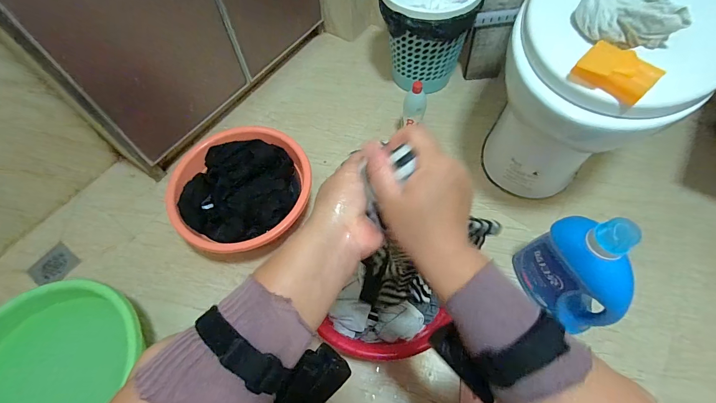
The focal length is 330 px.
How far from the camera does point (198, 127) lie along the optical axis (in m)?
0.98

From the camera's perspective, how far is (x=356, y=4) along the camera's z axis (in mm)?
1099

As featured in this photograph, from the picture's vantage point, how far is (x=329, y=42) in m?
1.19

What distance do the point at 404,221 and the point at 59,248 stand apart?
99.2 cm

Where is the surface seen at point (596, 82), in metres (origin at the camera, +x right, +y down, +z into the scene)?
(0.357, -0.178, 0.498)

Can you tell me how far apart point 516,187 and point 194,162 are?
2.712 ft

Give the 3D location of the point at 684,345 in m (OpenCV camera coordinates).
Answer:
(0.690, 0.305, 0.701)

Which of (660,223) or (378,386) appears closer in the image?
(378,386)

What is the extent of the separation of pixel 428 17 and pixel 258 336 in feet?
2.75

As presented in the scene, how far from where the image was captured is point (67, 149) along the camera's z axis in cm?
86.5

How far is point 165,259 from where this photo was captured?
32.00 inches

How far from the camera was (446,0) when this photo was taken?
861 mm

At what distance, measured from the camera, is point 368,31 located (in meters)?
1.17

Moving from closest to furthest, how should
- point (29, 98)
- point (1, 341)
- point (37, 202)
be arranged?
1. point (1, 341)
2. point (29, 98)
3. point (37, 202)

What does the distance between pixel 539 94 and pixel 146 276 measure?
3.046 ft

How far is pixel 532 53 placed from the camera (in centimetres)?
57.0

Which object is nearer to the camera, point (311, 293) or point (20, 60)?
point (311, 293)

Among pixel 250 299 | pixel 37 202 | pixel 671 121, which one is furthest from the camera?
pixel 37 202

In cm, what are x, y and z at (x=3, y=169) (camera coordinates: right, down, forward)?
(-84.1, -7.5, 78.7)

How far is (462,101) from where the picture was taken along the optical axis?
40.74 inches

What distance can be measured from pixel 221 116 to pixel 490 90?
834 millimetres

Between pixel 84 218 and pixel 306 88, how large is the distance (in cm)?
73.6
